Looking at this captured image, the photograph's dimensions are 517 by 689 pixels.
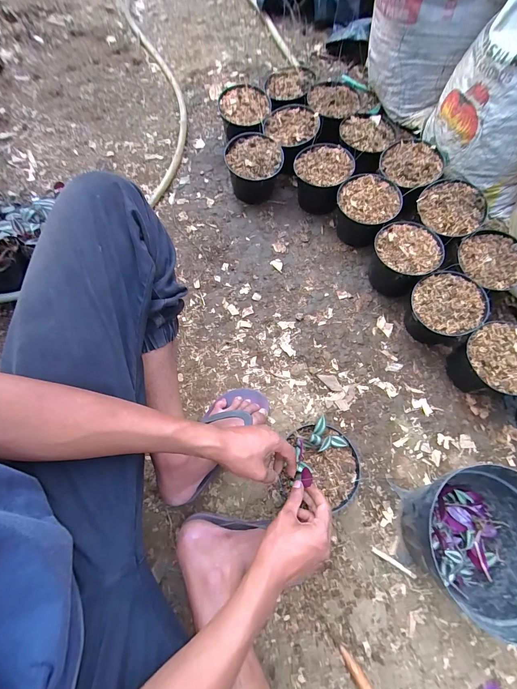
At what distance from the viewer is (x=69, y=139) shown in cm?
98.8

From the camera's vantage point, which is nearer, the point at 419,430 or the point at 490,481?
the point at 490,481

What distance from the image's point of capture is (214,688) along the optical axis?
0.899ft

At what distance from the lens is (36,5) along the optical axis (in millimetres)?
1222

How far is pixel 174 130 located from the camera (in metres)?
1.000

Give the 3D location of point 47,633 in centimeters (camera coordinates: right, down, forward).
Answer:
(-16.9, 23.2, 23.3)

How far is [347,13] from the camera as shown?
1.119 m

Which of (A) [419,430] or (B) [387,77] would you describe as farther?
(B) [387,77]

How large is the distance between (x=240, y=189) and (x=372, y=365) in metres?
0.602

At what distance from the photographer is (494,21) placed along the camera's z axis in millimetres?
626

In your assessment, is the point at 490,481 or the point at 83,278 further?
the point at 490,481

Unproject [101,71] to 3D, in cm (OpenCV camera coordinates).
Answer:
(-54.9, -95.6, 108.4)

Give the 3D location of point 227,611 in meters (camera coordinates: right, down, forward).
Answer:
(-0.036, 0.304, 0.333)

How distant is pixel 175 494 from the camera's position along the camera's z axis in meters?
0.506

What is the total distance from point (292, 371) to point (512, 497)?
1.455 ft

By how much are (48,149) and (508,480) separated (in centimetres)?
144.4

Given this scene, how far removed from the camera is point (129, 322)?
37.5cm

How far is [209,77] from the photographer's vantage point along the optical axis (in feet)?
3.545

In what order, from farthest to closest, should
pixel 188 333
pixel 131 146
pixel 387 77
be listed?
pixel 131 146 > pixel 387 77 > pixel 188 333

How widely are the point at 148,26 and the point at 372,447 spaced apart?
1.674 meters

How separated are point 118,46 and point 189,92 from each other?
332mm

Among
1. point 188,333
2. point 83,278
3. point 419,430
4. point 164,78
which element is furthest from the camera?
point 164,78

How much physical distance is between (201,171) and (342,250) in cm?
49.4
